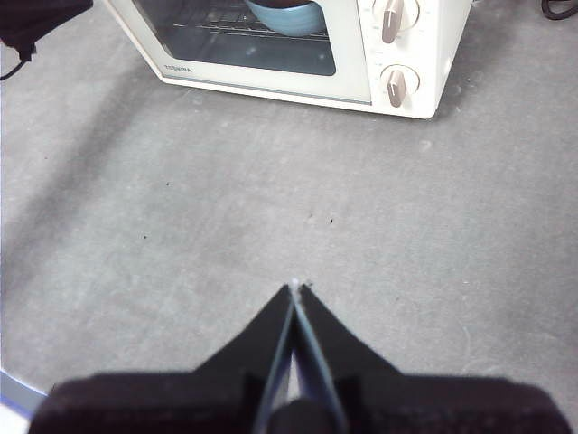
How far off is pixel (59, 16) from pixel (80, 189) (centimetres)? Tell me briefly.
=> Just about 21.1 centimeters.
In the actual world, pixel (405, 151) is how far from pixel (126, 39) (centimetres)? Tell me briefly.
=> Close to 50.6 centimeters.
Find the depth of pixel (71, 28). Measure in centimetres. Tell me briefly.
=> Pixel (71, 28) sits about 72.8 centimeters away.
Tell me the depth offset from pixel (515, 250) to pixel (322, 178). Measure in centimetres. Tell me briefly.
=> Depth difference is 8.6 centimeters.
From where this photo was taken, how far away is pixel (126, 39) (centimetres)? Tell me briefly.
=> Looks like 66.9 centimeters.
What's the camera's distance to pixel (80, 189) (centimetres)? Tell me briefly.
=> Close to 53.6 centimeters.
